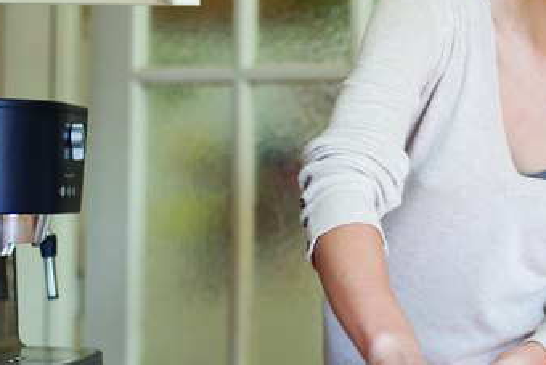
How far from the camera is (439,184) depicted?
1.26 metres

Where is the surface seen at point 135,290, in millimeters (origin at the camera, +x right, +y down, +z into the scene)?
(-239, 187, 2208)

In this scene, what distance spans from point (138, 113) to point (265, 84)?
0.23 meters

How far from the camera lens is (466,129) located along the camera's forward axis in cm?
124

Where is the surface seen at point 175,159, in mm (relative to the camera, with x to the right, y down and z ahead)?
(-168, -39, 2189)

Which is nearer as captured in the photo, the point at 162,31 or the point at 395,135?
the point at 395,135

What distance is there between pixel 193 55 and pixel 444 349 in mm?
982

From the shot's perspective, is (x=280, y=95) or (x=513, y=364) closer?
(x=513, y=364)

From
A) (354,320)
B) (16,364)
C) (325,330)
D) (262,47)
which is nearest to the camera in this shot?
(354,320)

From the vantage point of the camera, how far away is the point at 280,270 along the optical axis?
2149 mm

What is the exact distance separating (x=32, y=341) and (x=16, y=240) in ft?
3.36

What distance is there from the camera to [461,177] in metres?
1.25

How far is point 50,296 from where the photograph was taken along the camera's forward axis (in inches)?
51.0

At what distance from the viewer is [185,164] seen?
7.17 feet

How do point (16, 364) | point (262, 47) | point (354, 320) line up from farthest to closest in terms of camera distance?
point (262, 47)
point (16, 364)
point (354, 320)

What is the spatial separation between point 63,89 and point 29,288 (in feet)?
1.17

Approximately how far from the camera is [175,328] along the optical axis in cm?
220

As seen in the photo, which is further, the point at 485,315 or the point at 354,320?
the point at 485,315

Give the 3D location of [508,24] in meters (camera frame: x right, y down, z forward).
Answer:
(0.24, -0.16, 1.28)

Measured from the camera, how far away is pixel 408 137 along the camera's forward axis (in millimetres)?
1277

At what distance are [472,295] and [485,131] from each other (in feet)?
0.57

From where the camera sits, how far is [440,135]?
49.2 inches

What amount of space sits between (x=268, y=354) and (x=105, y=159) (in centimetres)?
44
